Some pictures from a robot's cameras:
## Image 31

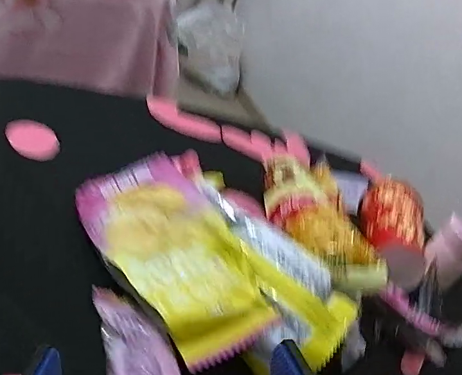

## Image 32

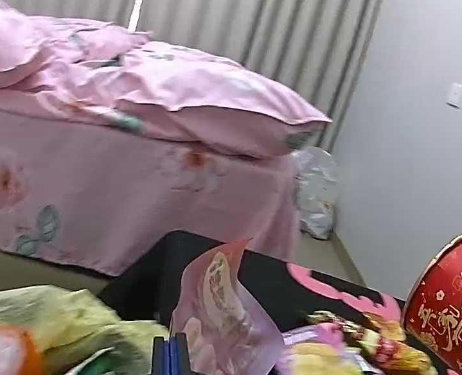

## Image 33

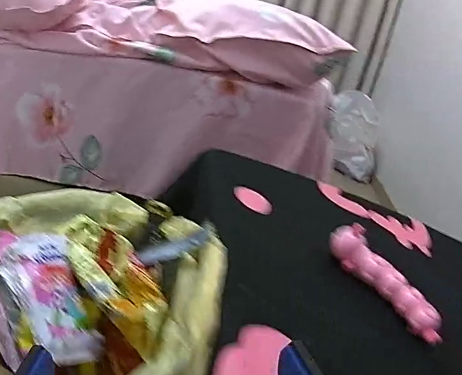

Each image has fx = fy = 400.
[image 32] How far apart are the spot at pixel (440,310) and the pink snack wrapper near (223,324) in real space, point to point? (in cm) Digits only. 11.9
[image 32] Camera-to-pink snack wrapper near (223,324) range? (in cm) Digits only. 16.1
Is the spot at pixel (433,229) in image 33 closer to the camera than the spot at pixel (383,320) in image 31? no
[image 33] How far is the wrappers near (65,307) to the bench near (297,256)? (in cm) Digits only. 21.3
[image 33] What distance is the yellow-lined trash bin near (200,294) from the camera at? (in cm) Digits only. 27.7
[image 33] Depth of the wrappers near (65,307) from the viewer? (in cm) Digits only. 24.6
